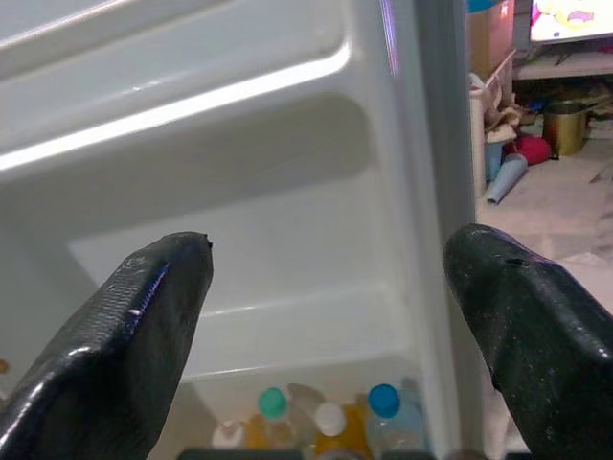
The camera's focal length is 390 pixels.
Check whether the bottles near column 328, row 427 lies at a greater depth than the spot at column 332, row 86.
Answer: yes
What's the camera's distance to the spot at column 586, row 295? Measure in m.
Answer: Around 0.065 m.
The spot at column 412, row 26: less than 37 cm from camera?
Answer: yes
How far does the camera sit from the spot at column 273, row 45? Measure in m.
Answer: 0.177 m, roughly.
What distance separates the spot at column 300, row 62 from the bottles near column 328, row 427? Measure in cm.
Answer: Around 38.6 cm, point to point.
